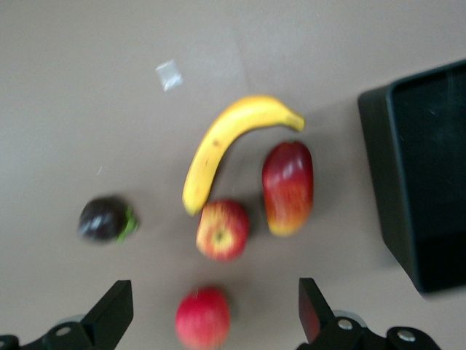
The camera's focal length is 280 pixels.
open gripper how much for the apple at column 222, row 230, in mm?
Roughly 62 mm
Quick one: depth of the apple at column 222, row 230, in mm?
Roughly 346 mm
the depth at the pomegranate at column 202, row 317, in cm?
Roughly 37.9 cm
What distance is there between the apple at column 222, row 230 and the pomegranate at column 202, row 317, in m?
Roughly 0.132 m
